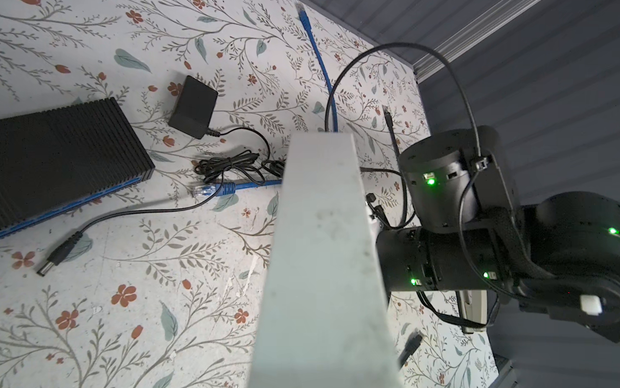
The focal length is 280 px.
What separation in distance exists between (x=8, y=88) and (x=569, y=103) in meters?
0.847

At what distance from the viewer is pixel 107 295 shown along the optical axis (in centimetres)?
22.7

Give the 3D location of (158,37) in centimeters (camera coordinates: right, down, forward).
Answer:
(-16.8, -16.2, 31.8)

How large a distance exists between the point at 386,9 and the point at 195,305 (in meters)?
0.657

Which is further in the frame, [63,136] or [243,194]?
[243,194]

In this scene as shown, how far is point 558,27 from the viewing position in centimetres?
58.5

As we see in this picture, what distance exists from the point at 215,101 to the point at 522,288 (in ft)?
1.043

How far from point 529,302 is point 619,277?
4.9 centimetres

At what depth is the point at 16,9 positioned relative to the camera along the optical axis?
24.4cm

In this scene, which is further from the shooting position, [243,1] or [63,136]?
[243,1]

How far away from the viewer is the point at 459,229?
0.206 metres

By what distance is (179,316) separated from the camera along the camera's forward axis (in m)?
0.254

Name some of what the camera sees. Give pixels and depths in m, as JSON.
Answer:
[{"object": "white slab", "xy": [320, 271], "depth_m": 0.054}]

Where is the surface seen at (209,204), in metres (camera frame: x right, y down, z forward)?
(-0.106, 0.010, 0.301)

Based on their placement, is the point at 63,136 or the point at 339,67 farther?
the point at 339,67

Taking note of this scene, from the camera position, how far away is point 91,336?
0.704 feet

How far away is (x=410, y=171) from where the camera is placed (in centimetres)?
21.0

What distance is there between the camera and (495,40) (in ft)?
2.220
